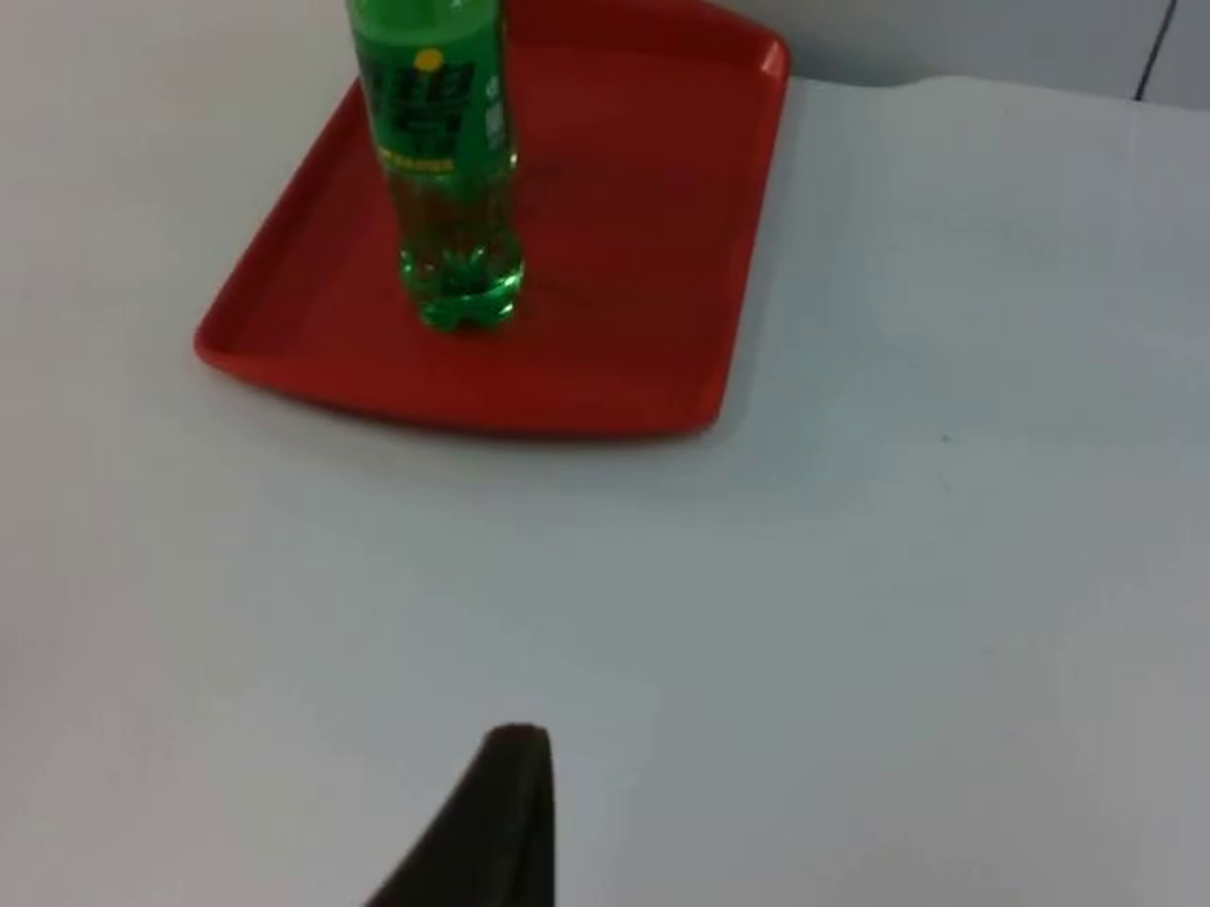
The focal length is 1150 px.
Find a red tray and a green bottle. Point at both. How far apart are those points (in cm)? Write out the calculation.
Red tray: pixel (649, 99), depth ≈ 70.5 cm
Green bottle: pixel (430, 55), depth ≈ 45.7 cm
Offset in the image plane ≈ 11.7 cm
Depth offset = 70.5 - 45.7 = 24.8 cm
Total distance = sqrt(offset in the image plane^2 + depth offset^2) = sqrt(11.7^2 + 24.8^2) = 27.4 cm
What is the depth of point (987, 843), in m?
0.399
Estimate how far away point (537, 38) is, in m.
0.743
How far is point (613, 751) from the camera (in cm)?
42.4
